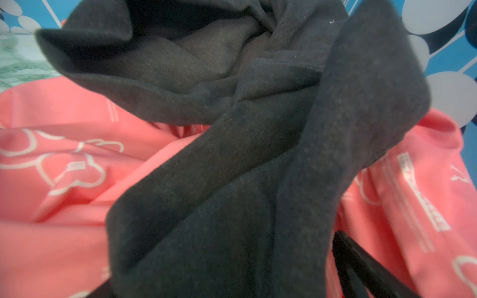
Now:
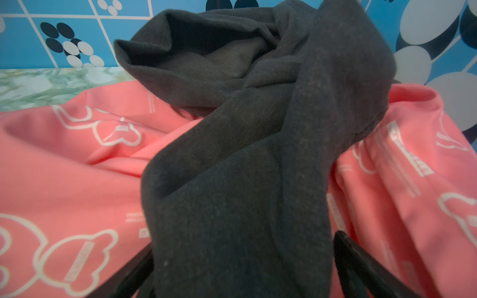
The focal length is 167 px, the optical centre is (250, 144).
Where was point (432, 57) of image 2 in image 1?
[431, 51]
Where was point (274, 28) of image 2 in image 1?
[267, 3]
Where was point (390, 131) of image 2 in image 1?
[403, 168]
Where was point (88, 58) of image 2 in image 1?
[16, 20]
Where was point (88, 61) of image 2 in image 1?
[17, 24]
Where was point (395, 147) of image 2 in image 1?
[409, 189]
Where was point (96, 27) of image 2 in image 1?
out of view
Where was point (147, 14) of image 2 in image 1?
out of view
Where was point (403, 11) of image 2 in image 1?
out of view
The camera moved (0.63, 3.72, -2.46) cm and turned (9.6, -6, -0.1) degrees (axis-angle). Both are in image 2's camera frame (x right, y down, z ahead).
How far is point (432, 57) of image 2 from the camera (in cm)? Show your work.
Same point in image 1: (431, 51)
Lens distortion: small, but non-square pixels can throw off triangulation
Depth ≈ 24.4 cm
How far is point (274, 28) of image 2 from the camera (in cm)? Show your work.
Same point in image 1: (267, 3)
Lens distortion: small, but non-square pixels can throw off triangulation
Depth ≈ 22.6 cm
